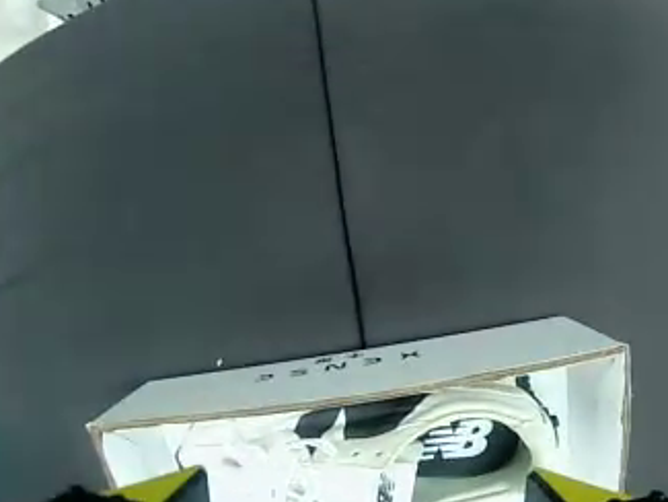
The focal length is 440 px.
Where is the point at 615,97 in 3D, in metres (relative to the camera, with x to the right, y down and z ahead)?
(0.245, -0.149, 0.312)

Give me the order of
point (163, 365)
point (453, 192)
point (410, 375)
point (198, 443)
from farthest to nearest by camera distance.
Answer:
point (163, 365)
point (453, 192)
point (198, 443)
point (410, 375)

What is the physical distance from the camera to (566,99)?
31.8 cm

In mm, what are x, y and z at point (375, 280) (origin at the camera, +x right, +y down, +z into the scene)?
(32, 23, 338)

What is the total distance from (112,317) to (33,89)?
0.275 metres

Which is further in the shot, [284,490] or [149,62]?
[149,62]

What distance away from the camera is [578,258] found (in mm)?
320

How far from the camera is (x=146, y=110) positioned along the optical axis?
35.5cm

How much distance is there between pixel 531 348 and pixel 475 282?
3.27 inches

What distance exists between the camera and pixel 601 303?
31.9 centimetres

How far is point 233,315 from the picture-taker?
0.352 meters

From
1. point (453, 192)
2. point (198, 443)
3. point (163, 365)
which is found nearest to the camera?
point (198, 443)

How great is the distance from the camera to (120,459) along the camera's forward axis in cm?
27.5

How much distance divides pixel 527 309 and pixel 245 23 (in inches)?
13.54

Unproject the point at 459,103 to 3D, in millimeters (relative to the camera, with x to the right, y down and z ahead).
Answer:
(98, -122, 328)

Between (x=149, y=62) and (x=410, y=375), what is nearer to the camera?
(x=410, y=375)

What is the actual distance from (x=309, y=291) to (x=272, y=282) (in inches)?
1.22

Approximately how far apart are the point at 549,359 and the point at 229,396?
0.213 metres

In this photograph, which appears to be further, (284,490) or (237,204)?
(237,204)

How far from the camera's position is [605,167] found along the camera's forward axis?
1.036ft

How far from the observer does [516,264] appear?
326mm

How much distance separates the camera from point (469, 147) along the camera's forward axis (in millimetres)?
328
